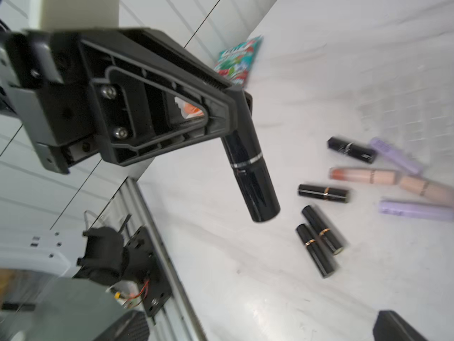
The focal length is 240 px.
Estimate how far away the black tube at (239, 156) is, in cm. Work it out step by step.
True size ≈ 2.0 cm
Opposite edges: (228, 160), (260, 150)
Size in the image = sqrt((260 - 228)^2 + (160 - 150)^2) = 34 px
Distance = focal length * true size / size in the image = 240 * 2.0 / 34 = 14.1 cm
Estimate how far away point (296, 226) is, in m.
0.396
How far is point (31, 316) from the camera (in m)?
0.711
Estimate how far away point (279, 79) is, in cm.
54.7
